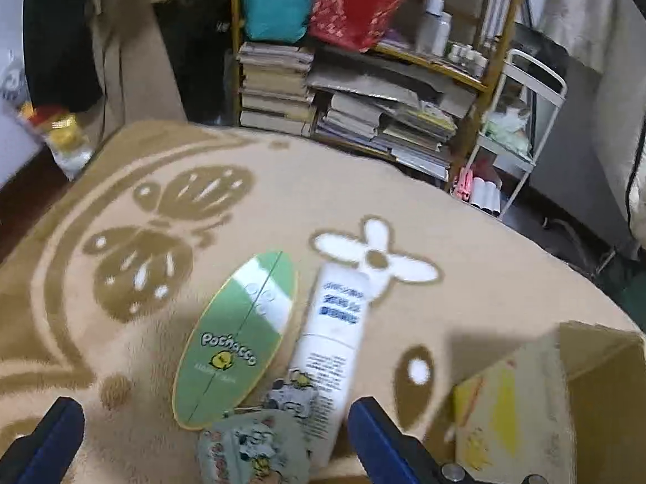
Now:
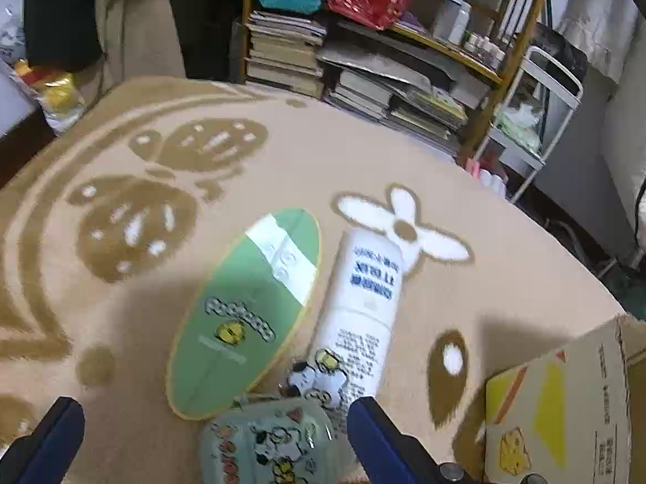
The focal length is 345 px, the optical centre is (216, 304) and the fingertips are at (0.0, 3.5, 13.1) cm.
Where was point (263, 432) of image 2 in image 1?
[244, 436]
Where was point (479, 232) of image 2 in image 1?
[450, 252]
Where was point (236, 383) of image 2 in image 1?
[226, 399]
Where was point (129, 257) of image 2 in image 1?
[138, 300]
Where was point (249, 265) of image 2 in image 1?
[236, 303]
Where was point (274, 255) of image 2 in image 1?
[257, 293]
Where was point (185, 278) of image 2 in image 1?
[184, 316]
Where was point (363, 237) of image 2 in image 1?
[334, 272]
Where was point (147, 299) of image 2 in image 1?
[154, 335]
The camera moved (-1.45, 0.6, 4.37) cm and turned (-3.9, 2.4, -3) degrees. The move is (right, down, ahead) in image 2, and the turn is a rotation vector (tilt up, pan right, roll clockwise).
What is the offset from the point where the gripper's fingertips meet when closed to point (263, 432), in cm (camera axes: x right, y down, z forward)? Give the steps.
In image 1: (244, 436)
Lens distortion: small
Corrected for the turn = (244, 436) rotated by (3.9, -2.4, 3) degrees = (223, 410)
Disparity in x = 223 − 263 = -40 px
Pixels from centre = 223 − 216 = 7 px
Depth = (focal length × move right − pixels from centre × move ahead) ÷ disparity = (345 × (-1.45) − 7 × 4.37) ÷ (-40) = (-500.25 − 30.59) ÷ (-40) = -530.84 ÷ (-40) = 13.3 cm
Right of the camera ≈ 1.9 cm
Down from the camera ≈ 5.2 cm
From the fingertips = (right, down, depth) − fingertips = (1.9, 5.2, 13.3) − (0.0, 3.5, 13.1) = (1.9, 1.7, 0.2) cm
Between the fingers? maybe
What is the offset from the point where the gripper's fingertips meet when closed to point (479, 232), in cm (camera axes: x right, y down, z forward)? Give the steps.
In image 1: (450, 252)
Lens distortion: too large to triangulate
Depth ≈ 22.9 cm
Right of the camera ≈ 22.8 cm
Down from the camera ≈ -6.3 cm
From the fingertips = (right, down, depth) − fingertips = (22.8, -6.3, 22.9) − (0.0, 3.5, 13.1) = (22.8, -9.8, 9.8) cm
Between the fingers? no
